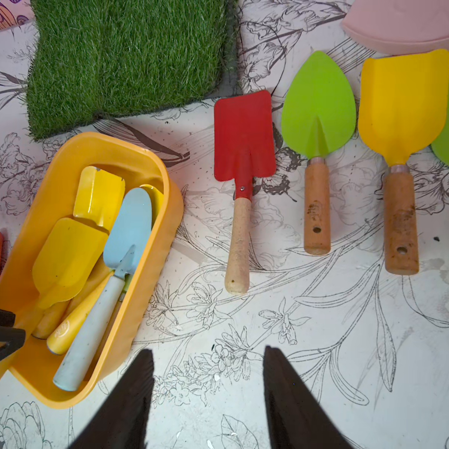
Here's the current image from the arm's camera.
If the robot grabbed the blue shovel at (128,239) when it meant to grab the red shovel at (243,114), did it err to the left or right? left
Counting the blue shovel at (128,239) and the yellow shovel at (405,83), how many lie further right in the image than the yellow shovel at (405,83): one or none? none
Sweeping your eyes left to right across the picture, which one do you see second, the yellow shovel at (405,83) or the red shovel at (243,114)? the yellow shovel
